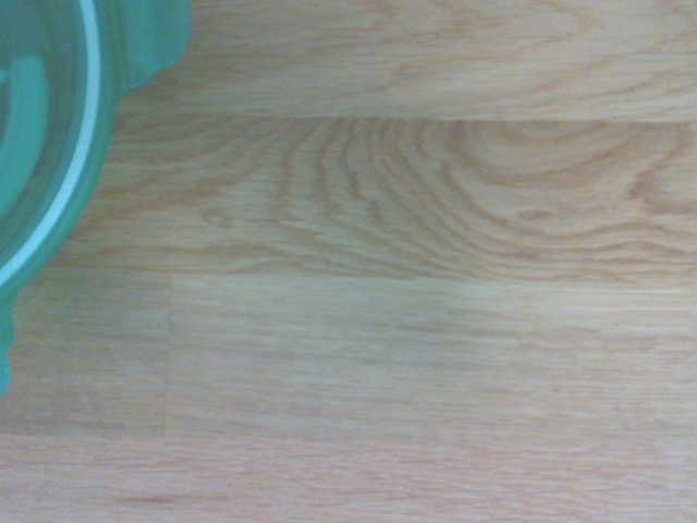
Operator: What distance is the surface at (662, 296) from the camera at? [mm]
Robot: Close to 222 mm.
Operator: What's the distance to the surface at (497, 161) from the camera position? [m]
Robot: Maybe 0.225 m.
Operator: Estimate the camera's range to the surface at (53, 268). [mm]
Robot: 227 mm from the camera.
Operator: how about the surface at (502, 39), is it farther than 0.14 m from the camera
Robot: yes
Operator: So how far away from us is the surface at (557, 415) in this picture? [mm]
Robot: The camera is 221 mm from the surface at (557, 415).
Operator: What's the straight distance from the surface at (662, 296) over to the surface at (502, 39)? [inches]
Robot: It comes to 4.0 in.
